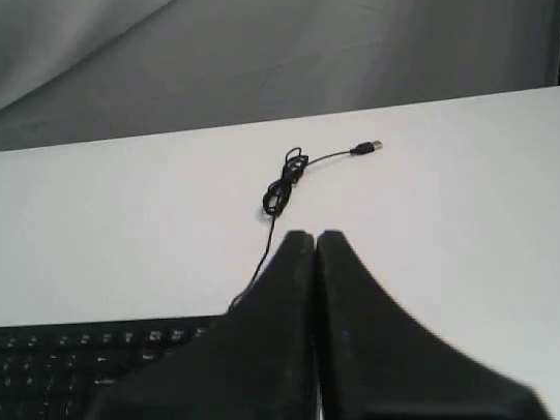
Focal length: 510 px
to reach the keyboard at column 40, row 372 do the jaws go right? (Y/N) N
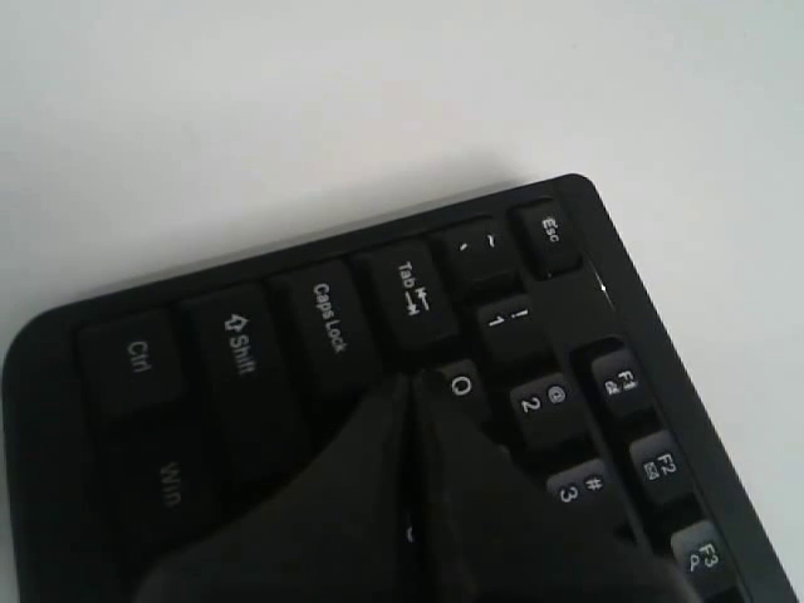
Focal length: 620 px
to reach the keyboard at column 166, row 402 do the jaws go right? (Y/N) N
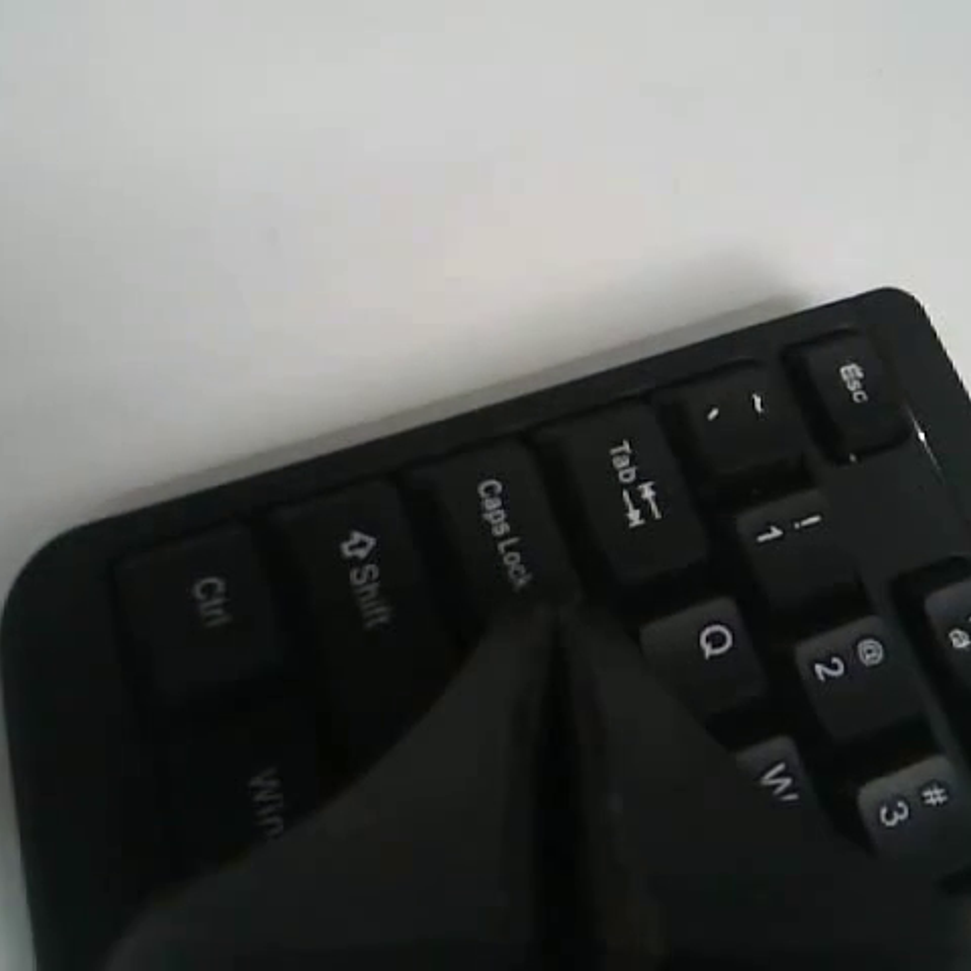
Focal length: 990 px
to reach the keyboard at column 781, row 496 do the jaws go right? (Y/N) Y
